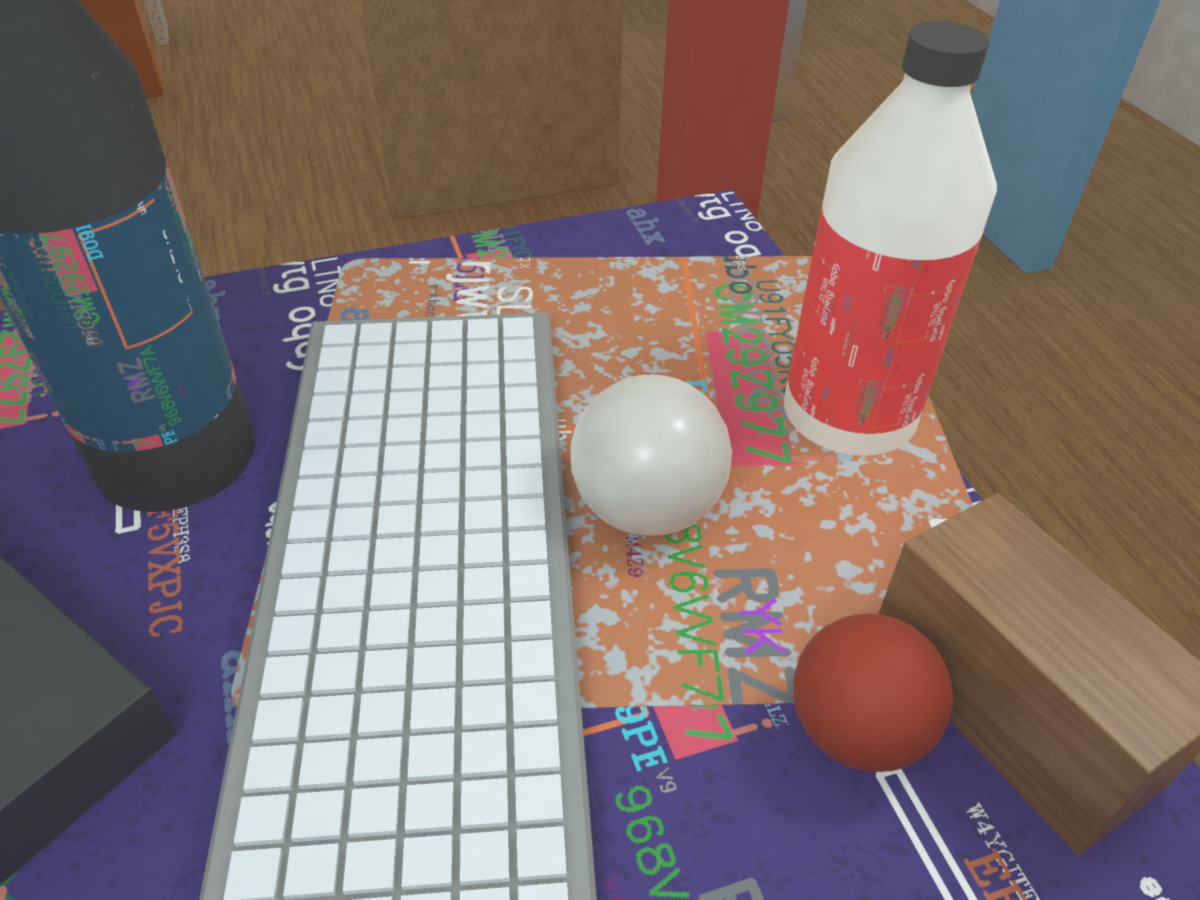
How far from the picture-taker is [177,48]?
2.943 m

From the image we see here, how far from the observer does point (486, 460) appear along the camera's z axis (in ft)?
1.513

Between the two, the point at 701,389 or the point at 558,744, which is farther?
the point at 701,389

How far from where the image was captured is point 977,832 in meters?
0.357

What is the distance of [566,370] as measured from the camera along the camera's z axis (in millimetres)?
534

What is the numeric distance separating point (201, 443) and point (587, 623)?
0.192m

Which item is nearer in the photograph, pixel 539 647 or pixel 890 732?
pixel 890 732

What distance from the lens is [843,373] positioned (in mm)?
460

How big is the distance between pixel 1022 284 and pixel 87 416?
83.16 inches

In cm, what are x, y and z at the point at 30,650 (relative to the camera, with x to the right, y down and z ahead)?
(-21.0, 7.4, 36.5)

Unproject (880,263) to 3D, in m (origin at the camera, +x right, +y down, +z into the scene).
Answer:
(0.118, -0.078, 0.415)

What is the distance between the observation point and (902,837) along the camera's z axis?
1.166 feet

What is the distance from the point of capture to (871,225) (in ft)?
1.333

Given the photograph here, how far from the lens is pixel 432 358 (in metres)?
0.513

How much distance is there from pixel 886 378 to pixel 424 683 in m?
0.246

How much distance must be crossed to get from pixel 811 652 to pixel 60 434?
38.0 centimetres

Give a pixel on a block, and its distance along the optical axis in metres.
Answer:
[1050, 669], 0.332 metres

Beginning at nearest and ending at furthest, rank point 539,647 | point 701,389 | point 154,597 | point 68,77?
point 68,77 → point 539,647 → point 154,597 → point 701,389
